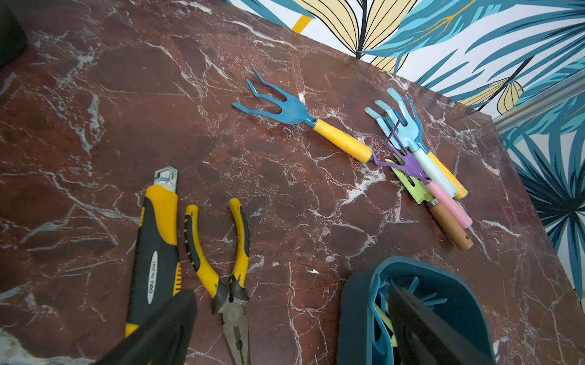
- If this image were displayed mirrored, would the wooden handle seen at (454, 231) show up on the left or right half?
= left
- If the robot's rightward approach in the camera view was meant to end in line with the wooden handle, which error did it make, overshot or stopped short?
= stopped short
